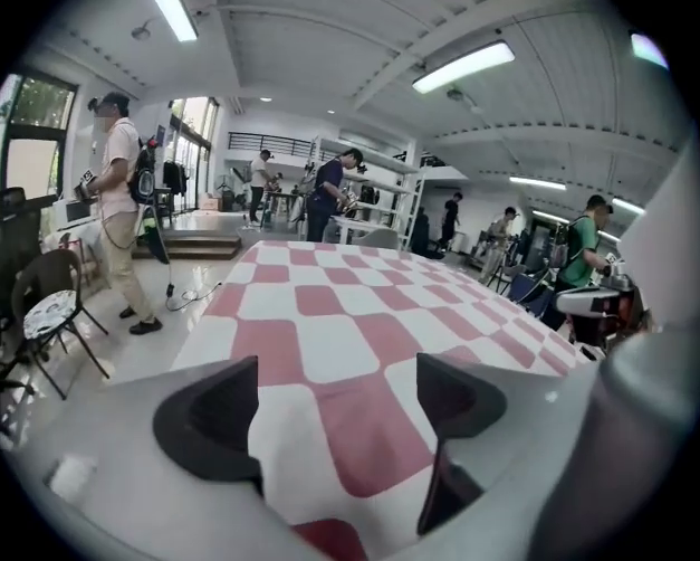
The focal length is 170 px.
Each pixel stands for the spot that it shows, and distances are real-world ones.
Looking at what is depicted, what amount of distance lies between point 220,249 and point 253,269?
2.592m

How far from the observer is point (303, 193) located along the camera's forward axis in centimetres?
172.9

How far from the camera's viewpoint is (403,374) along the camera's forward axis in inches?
5.77

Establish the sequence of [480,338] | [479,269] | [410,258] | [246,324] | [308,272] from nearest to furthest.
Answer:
[246,324] → [480,338] → [308,272] → [410,258] → [479,269]

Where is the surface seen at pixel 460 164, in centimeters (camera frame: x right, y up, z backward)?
(288.8, 295.1, -340.5)

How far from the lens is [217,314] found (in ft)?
0.528

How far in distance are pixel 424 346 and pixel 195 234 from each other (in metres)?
3.612

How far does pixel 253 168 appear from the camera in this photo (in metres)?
2.633

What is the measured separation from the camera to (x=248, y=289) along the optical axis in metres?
0.219

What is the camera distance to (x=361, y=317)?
0.219 meters

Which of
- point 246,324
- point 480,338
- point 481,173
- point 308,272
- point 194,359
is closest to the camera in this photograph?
point 194,359

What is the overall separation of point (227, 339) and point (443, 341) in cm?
25.2

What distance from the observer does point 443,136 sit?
2.599 m

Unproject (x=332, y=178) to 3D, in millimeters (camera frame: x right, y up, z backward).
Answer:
(-176, 1051, -1561)

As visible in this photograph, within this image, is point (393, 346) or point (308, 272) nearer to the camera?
point (393, 346)

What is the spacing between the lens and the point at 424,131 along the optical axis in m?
2.630

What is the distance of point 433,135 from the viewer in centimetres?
271.6

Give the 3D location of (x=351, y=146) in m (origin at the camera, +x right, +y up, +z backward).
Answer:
(0.036, 1.981, -2.104)

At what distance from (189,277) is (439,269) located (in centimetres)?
231.1

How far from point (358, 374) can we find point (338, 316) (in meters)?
0.084

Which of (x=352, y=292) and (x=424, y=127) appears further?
(x=424, y=127)

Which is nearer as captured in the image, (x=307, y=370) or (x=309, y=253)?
(x=307, y=370)

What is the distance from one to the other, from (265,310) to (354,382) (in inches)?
5.23
